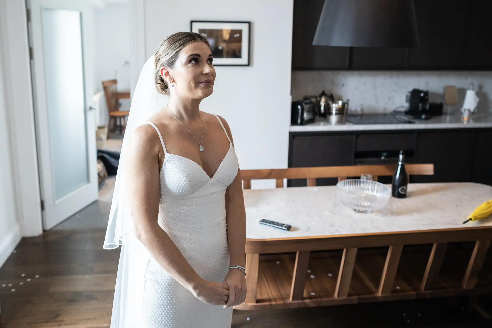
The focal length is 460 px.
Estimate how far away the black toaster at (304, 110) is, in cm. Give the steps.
Edges: (303, 99), (303, 124)
Actual size ≈ 22.3 cm
Size in the image = 124 - 99 = 25 px
Depth = focal length · actual size / size in the image = 460 · 22.3 / 25 = 410.3 cm
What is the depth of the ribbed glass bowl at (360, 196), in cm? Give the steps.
Edges: (337, 191), (390, 196)
Actual size ≈ 27.5 cm
Size in the image = √((390 - 337)² + (196 - 191)²) = 53 px
Depth = focal length · actual size / size in the image = 460 · 27.5 / 53 = 238.7 cm
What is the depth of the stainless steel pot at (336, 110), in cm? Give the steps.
Edges: (338, 100), (338, 124)
Actual size ≈ 20.7 cm
Size in the image = 124 - 100 = 24 px
Depth = focal length · actual size / size in the image = 460 · 20.7 / 24 = 396.8 cm
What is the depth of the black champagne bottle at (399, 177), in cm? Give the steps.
Edges: (402, 150), (397, 198)
Actual size ≈ 26.3 cm
Size in the image = √((402 - 397)² + (198 - 150)²) = 48 px
Depth = focal length · actual size / size in the image = 460 · 26.3 / 48 = 252.0 cm
